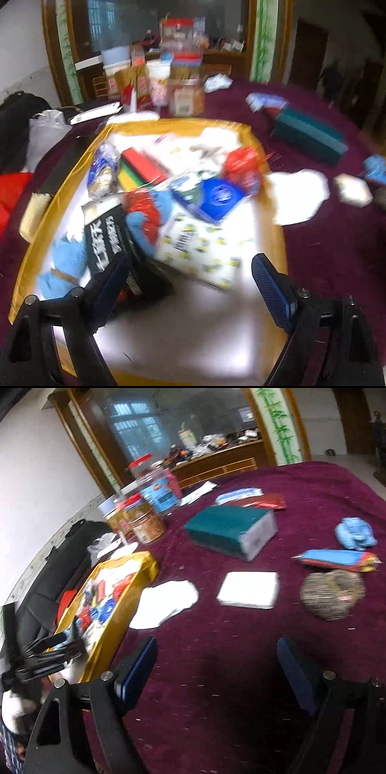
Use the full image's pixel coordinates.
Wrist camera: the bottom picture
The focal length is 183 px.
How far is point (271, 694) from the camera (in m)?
0.148
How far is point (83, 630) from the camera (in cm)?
28.3
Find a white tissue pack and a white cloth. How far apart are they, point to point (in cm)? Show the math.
White tissue pack: at (248, 590), depth ≈ 22.4 cm
White cloth: at (166, 602), depth ≈ 26.0 cm
Difference in the image plane ≈ 11.6 cm
Depth difference = 26.0 − 22.4 = 3.6 cm
Straight-line distance = √(difference in the image plane² + depth difference²) = √(11.6² + 3.6²) = 12.1 cm
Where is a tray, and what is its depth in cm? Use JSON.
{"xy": [109, 637], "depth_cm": 24.0}
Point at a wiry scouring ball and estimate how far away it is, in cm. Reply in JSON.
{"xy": [332, 593], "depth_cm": 15.4}
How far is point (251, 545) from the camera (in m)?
0.264
